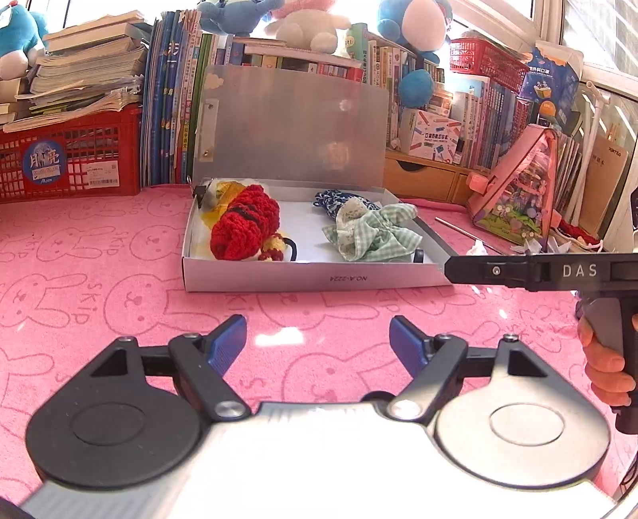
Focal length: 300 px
(1) How far is the green checked cloth from where the picture was taken?
Solution: Looks like 32.4 centimetres.
(2) Locate the pink triangular bag with one point.
Solution: 522,187
(3) Need depth of the flat white box near 310,277 from the camera.
Solution: Around 26.6 centimetres.
(4) Looking at this photo, what's the depth of the spot at 296,323?
Solution: 23.9 centimetres or so.
(5) How far off is the spot at 314,119 from whoever took this picture?
Solution: 45.2 centimetres or so.
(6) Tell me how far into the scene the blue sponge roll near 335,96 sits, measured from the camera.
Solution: I don't see the blue sponge roll anywhere in the frame.
